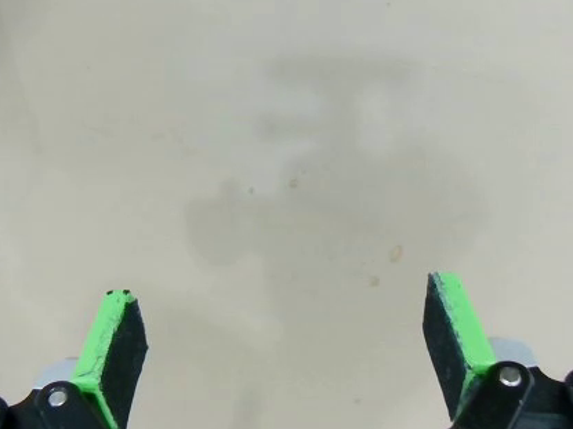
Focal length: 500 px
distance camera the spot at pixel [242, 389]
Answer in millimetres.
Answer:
approximately 329 millimetres
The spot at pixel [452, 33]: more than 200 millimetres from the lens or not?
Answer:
yes
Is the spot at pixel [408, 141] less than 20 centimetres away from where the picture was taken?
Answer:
no
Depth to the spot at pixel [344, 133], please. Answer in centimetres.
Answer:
approximately 29.1 centimetres
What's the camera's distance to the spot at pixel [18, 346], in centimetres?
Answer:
approximately 32.7 centimetres
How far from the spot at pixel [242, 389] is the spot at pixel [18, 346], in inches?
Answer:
approximately 6.6 inches
